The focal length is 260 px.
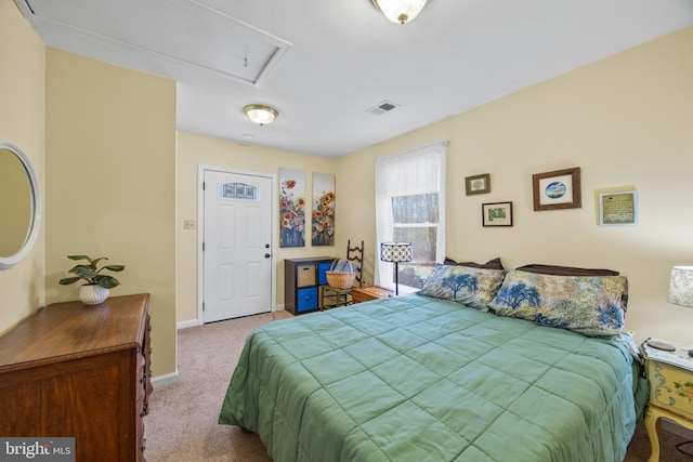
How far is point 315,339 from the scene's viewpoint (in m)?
1.60

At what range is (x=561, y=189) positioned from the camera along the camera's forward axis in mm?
2145

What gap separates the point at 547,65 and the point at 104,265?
146 inches

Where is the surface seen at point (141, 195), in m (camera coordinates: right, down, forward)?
(-1.67, -0.29, 2.15)

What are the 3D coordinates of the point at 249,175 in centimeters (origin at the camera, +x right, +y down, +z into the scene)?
(-145, -82, 395)

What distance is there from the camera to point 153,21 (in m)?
1.59

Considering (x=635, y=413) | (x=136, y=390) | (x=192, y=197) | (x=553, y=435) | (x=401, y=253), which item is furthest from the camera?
(x=192, y=197)

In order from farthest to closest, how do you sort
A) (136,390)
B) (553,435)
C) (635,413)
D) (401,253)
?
(401,253) → (635,413) → (136,390) → (553,435)

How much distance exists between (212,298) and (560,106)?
437 cm

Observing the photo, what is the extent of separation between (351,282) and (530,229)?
85.9 inches

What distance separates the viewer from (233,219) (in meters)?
3.84

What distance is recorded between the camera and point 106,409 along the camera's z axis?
45.1 inches

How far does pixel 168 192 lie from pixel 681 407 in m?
3.59

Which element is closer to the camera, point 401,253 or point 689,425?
point 689,425

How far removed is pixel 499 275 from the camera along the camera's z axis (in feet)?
7.60

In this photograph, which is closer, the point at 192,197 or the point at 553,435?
the point at 553,435

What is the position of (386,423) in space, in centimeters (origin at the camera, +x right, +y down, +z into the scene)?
(14, 68, 93)

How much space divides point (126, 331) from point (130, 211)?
1199 mm

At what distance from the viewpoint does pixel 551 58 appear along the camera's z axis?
1.94 metres

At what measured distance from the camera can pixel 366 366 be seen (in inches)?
51.6

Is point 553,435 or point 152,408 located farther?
point 152,408

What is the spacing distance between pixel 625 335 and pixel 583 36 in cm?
193

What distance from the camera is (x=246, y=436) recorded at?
1.71 metres
